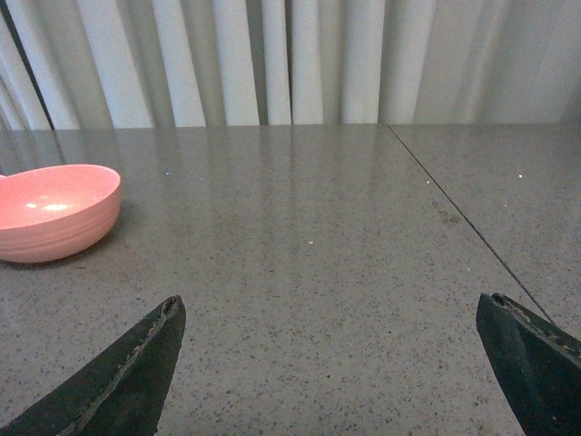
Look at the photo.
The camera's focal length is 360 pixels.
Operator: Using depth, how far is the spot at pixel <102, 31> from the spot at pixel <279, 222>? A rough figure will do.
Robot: 21 in
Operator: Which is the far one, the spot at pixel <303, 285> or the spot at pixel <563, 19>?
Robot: The spot at pixel <563, 19>
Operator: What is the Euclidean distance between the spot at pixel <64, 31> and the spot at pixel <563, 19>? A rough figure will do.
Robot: 36 in
